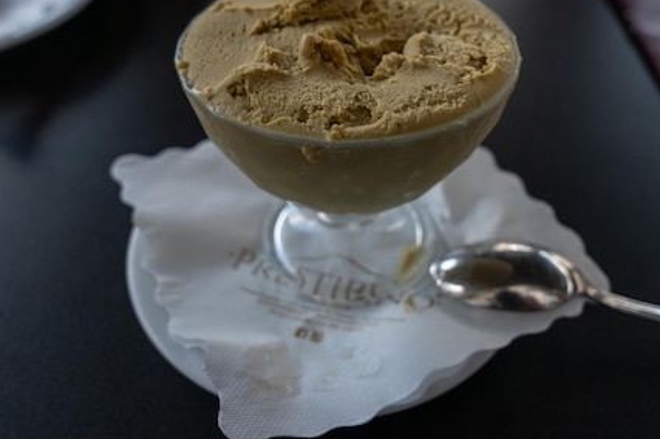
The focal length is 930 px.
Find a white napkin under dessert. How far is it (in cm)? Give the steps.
Location: (302, 336)
Edge pixels: (130, 262), (575, 313)
Size in pixels = √((575 − 130)² + (313 − 262)²) = 448 px
True size ≈ 14.9 cm
Distance from the camera = focal length × true size / size in pixels = 930 × 14.9 / 448 = 30.9 cm
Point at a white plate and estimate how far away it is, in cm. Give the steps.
Location: (198, 362)
Edge pixels: (136, 309), (449, 390)
Size in pixels = √((449 − 136)² + (390 − 309)²) = 323 px
True size ≈ 10.4 cm
Distance from the camera = focal length × true size / size in pixels = 930 × 10.4 / 323 = 29.9 cm
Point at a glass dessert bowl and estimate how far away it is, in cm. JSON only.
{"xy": [348, 113], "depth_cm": 27.7}
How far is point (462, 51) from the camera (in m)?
0.296
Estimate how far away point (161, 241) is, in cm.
32.8
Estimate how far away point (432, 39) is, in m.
0.302
